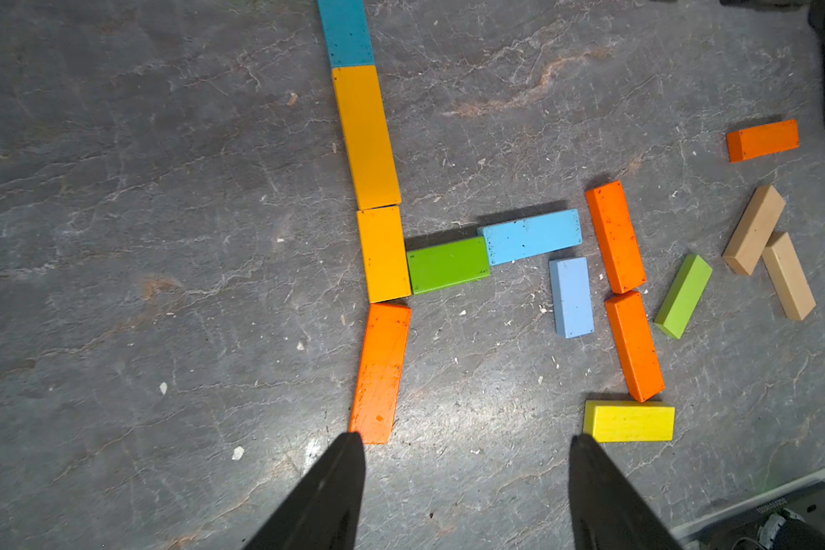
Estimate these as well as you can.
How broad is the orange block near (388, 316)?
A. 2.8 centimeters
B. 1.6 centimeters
A. 2.8 centimeters
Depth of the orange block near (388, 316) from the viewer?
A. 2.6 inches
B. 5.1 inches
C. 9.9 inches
C. 9.9 inches
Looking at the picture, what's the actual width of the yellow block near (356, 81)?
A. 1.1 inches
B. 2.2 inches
A. 1.1 inches
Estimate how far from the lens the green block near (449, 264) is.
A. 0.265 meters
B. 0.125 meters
A. 0.265 meters
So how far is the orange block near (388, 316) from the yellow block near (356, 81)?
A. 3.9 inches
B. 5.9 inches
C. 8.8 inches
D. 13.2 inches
B. 5.9 inches
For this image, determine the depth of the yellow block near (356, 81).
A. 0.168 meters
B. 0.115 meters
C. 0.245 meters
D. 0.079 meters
C. 0.245 meters
